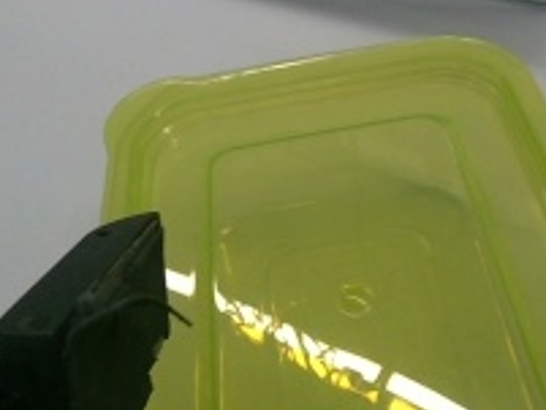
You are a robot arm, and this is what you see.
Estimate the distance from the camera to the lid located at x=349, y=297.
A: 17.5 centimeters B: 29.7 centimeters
A
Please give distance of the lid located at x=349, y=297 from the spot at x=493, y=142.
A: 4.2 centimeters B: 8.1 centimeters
B
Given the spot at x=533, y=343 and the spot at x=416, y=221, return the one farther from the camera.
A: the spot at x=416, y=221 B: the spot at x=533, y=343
A
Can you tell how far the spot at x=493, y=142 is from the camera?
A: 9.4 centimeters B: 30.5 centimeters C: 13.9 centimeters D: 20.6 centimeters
D
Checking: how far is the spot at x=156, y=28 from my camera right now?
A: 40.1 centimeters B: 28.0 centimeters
B
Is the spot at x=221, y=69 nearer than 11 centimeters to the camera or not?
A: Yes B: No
B
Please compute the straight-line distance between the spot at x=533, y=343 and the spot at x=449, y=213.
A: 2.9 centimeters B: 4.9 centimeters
B
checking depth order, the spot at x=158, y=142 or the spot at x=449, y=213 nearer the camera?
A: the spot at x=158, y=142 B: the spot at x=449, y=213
B
